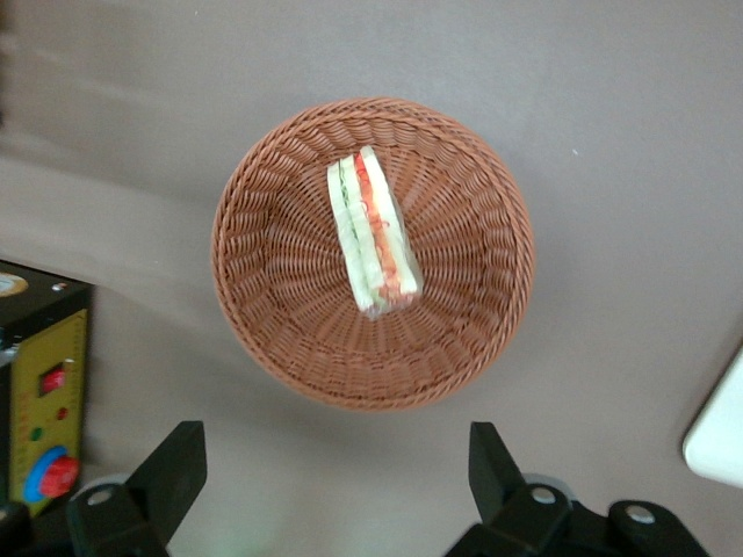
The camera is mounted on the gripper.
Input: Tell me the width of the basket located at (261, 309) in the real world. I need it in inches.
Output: 11.4
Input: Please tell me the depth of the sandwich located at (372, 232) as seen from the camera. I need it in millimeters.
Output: 355
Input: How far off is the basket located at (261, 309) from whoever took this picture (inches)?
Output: 18.0
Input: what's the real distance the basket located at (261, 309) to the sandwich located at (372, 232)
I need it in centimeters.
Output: 16.5
